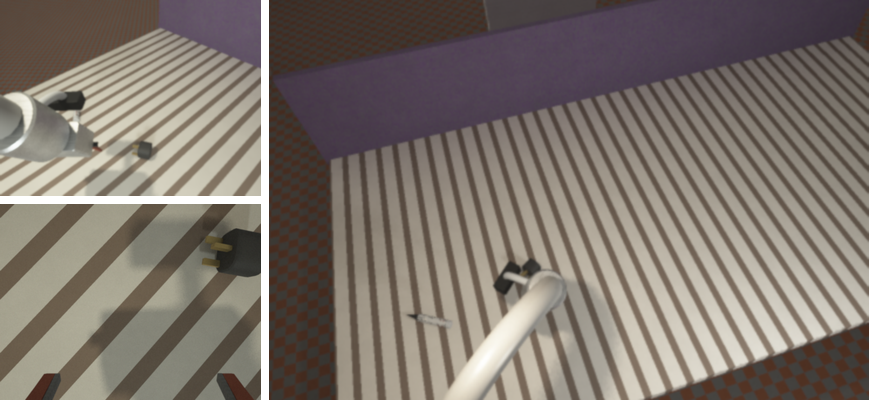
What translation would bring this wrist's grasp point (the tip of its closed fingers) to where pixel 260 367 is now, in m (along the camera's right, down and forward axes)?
(0.133, 0.037, 0.143)

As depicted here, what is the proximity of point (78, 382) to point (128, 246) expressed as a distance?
13.9 centimetres

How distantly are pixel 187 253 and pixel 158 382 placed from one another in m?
0.132

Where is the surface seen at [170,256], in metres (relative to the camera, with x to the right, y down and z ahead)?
(0.041, -0.045, 0.229)

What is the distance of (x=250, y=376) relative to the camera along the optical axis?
0.238 meters

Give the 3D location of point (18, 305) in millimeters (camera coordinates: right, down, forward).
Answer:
(-103, 3, 211)

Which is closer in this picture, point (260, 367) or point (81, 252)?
point (81, 252)

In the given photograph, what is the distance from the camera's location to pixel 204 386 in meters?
0.232

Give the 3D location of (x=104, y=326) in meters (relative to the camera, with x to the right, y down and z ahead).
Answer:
(-0.025, 0.024, 0.220)

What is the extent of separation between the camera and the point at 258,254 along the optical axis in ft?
0.653

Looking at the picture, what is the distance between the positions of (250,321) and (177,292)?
8.3 centimetres

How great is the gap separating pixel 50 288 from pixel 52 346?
0.055 m

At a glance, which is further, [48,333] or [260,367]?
[260,367]

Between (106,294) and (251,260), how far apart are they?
133mm

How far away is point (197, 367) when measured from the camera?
9.10 inches

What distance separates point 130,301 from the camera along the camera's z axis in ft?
0.734

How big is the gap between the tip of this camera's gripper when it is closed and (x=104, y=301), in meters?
0.131

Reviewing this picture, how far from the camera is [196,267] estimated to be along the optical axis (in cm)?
23.2

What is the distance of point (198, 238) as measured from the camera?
23.3 centimetres

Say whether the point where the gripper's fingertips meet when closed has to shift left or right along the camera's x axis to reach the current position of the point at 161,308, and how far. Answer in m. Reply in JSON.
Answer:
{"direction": "right", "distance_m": 0.028}

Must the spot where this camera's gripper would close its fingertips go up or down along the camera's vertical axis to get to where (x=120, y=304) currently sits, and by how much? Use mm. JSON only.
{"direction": "up", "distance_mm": 29}

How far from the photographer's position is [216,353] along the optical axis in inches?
9.20

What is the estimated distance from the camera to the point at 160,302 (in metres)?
0.227
